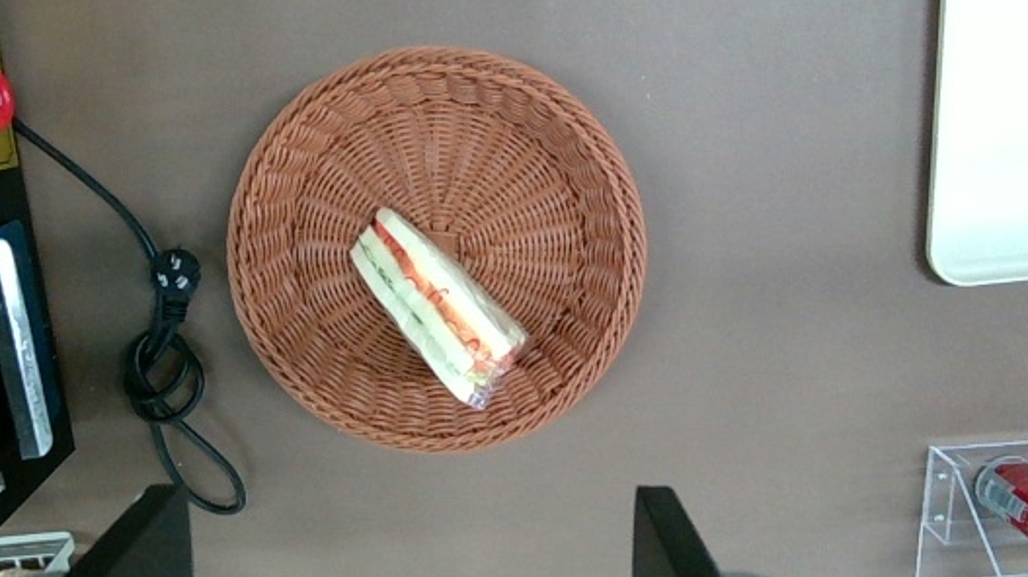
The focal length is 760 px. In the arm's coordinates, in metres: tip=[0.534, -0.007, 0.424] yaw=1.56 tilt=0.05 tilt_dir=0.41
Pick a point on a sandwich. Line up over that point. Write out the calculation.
Sandwich: pixel (467, 340)
Where the gripper would land: (444, 210)
Offset right in the image ≈ 0.014 m
Offset up in the image ≈ -0.069 m
Image right, in the arm's axes = (cos(yaw), sin(yaw)) = (cos(1.56), sin(1.56)) = (0.011, 1.000)
Image up, in the arm's axes = (-sin(yaw), cos(yaw)) = (-1.000, 0.011)
Move = offset right * image right + offset up * image up = 0.014 * (0.011, 1.000) + (-0.069) * (-1.000, 0.011) = (0.069, 0.013) m
Target = tip + move = (0.534, -0.007) + (0.069, 0.013) = (0.603, 0.006) m
Length of the move = sqrt(0.069^2 + 0.013^2) = 0.070 m
Lined up before moving (within 0.02 m)? 0.070 >= 0.02, so no
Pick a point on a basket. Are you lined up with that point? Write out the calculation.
Basket: pixel (473, 145)
Where the gripper would land: (444, 210)
Offset right in the image ≈ 0.021 m
Offset up in the image ≈ 0.047 m
Image right, in the arm's axes = (cos(yaw), sin(yaw)) = (cos(1.56), sin(1.56)) = (0.011, 1.000)
Image up, in the arm's axes = (-sin(yaw), cos(yaw)) = (-1.000, 0.011)
Move = offset right * image right + offset up * image up = 0.021 * (0.011, 1.000) + 0.047 * (-1.000, 0.011) = (-0.047, 0.022) m
Target = tip + move = (0.534, -0.007) + (-0.047, 0.022) = (0.487, 0.015) m
Length of the move = sqrt((-0.047)^2 + 0.022^2) = 0.052 m
Lined up (within 0.02 m)? 0.052 >= 0.02, so no
